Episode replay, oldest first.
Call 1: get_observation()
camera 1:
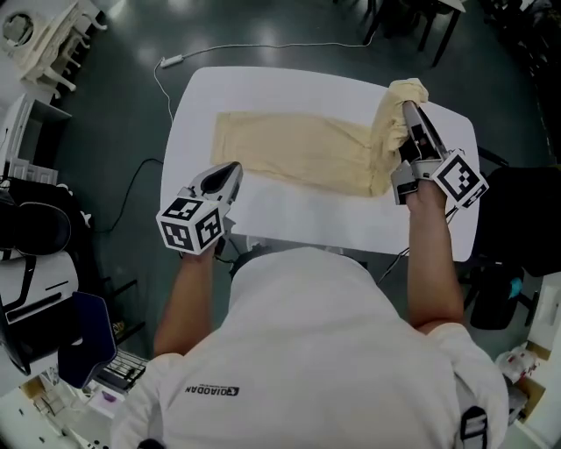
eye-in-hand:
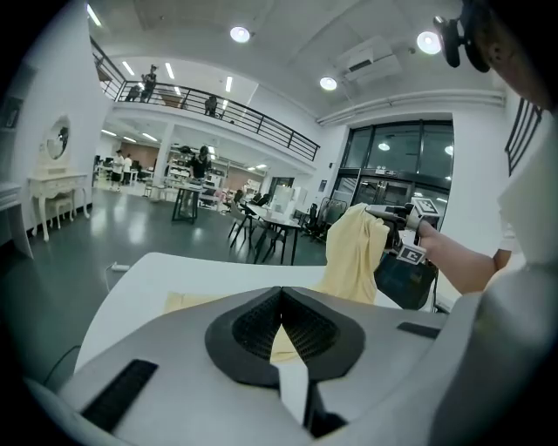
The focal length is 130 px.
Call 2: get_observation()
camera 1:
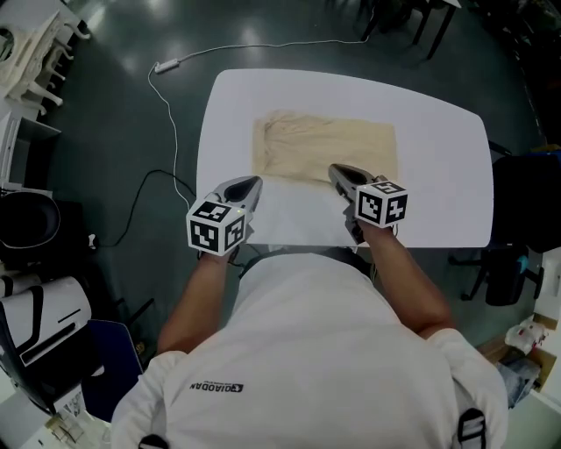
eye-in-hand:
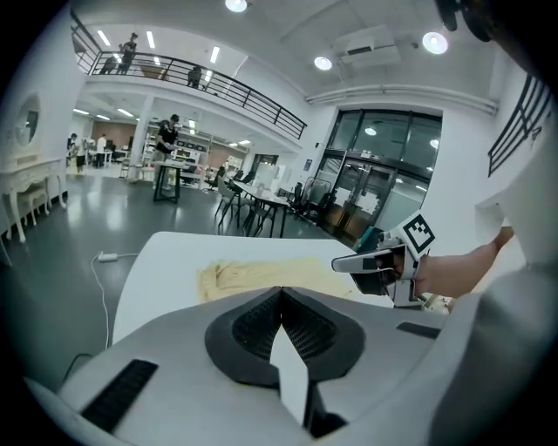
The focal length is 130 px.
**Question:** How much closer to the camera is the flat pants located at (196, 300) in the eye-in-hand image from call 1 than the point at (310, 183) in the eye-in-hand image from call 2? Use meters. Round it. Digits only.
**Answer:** 4.3

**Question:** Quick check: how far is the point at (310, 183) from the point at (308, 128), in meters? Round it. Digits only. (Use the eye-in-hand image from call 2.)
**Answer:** 2.6

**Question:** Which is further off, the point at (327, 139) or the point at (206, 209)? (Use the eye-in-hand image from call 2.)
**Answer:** point at (327, 139)

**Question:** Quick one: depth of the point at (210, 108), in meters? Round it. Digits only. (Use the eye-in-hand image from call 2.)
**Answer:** 2.9

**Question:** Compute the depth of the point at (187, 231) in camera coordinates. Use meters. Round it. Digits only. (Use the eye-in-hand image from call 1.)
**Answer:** 2.2

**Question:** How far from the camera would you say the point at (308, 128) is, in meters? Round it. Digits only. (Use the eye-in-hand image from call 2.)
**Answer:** 4.8

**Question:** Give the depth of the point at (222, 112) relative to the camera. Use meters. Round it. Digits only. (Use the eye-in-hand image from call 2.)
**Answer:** 3.1

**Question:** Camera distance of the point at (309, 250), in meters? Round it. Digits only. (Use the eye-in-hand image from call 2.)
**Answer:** 0.7

